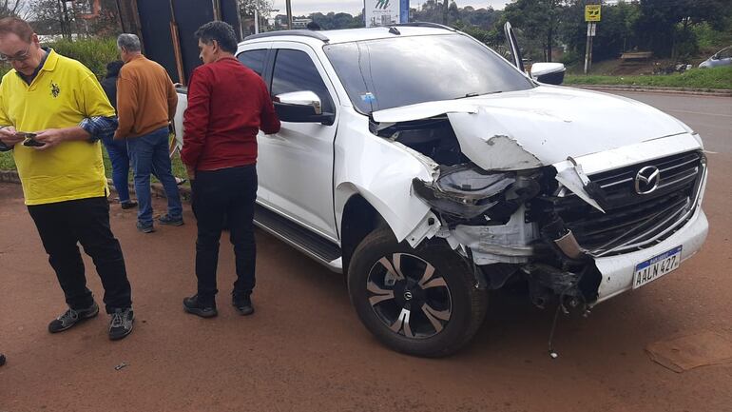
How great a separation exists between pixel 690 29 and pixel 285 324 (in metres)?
37.1

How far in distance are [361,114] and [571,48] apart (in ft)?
132

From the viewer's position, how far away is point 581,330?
3566 millimetres

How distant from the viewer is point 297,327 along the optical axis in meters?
3.75

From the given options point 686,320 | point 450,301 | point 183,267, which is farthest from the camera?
point 183,267

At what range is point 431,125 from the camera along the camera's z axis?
3.47m

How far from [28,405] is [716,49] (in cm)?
3892

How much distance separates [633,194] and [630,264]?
0.37m

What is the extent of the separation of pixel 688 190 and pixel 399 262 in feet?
5.89

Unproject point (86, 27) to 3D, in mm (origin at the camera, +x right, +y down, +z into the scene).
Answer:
(-11092, -7105, 22688)

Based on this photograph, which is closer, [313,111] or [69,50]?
[313,111]

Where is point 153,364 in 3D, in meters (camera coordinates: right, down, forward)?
(-1.25, 0.94, 3.36)

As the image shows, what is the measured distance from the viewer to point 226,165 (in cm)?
355

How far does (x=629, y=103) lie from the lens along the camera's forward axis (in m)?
3.64

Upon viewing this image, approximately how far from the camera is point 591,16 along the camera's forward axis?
30297mm

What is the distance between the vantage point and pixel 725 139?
9430 mm

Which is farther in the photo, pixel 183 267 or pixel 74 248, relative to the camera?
pixel 183 267

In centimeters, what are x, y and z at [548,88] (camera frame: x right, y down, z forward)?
(139, -90, 437)

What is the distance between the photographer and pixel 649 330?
3.51m

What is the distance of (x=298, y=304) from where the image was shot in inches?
161

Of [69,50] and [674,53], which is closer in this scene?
[69,50]

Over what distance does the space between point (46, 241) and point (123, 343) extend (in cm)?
81

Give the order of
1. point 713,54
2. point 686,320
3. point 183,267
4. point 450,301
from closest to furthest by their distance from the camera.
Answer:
point 450,301
point 686,320
point 183,267
point 713,54
